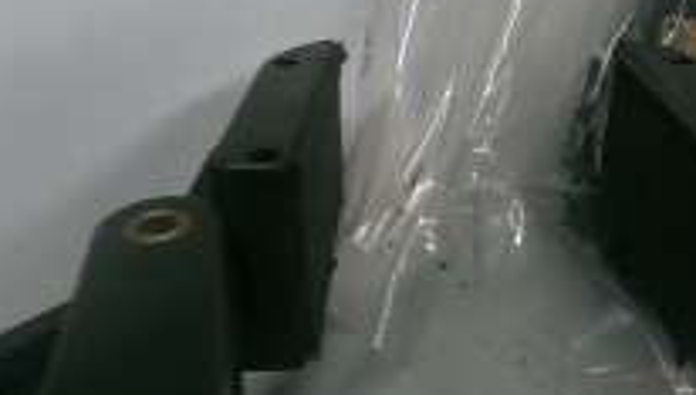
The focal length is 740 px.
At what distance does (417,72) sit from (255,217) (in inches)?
1.51

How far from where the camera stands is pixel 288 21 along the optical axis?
0.117m

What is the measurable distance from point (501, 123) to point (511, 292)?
2.4 centimetres

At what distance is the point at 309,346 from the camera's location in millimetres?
85

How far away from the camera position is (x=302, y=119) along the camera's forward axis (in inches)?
3.31

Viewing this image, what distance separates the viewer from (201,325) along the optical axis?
0.213 ft

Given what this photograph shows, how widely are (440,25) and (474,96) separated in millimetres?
12

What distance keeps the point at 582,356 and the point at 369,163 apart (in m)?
0.038

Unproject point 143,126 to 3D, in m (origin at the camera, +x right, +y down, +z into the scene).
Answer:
(-0.028, -0.010, 0.105)

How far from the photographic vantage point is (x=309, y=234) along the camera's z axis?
0.084 m

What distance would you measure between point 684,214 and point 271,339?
48mm

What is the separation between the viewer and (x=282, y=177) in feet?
0.254

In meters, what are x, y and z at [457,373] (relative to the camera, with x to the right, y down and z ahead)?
(0.014, 0.022, 0.093)

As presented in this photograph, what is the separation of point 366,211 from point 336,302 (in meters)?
0.013

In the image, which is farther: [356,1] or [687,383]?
[356,1]

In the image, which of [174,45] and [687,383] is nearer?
[687,383]

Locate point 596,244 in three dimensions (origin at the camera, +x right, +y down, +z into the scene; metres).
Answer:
(0.034, 0.007, 0.099)

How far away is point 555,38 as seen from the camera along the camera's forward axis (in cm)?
10.3

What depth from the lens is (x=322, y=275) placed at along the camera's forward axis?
0.297ft

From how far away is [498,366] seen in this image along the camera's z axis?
0.308ft
